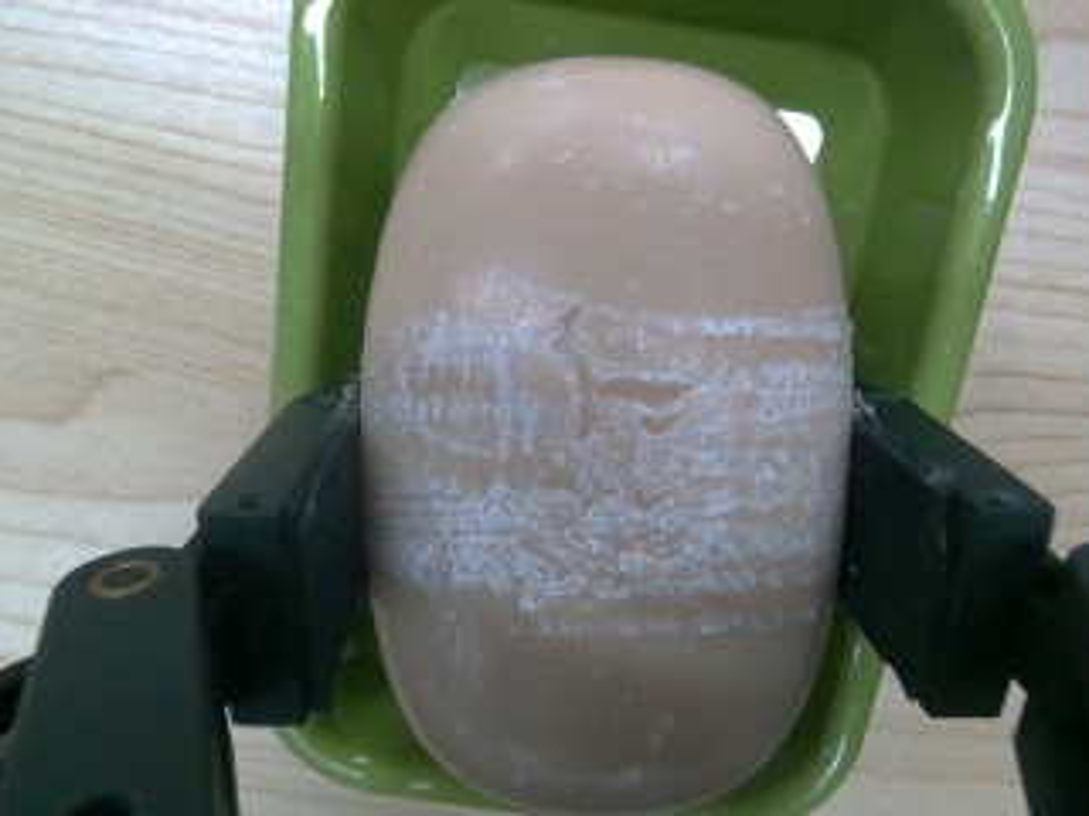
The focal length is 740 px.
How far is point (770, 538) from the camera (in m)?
0.075
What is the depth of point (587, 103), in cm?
7.1
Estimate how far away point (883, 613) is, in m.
0.079
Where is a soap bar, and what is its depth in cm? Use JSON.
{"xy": [607, 355], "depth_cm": 6.8}
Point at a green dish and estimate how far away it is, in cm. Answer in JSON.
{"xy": [893, 76], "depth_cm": 11.5}
